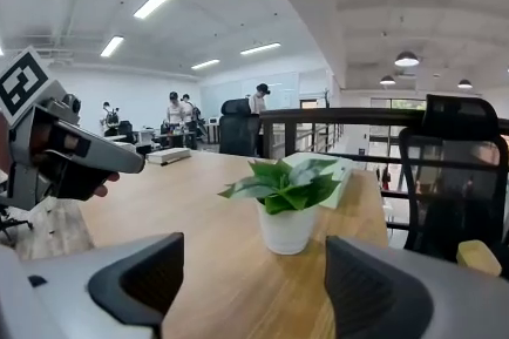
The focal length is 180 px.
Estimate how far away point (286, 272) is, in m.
0.225
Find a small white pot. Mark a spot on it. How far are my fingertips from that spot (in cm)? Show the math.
Where the fingertips would meet: at (243, 234), depth ≈ 10.7 cm
Small white pot: at (287, 228), depth ≈ 25.0 cm
Ahead = object depth - fingertip depth = 25.0 - 10.7 = 14.3 cm
Right of the fingertips ≈ 5.7 cm
Down from the fingertips ≈ 6.2 cm
Straight-line distance = sqrt(ahead^2 + right^2 + down^2) = sqrt(14.3^2 + 5.7^2 + 6.2^2) = 16.6 cm
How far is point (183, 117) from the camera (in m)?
3.655
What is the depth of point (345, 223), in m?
0.331
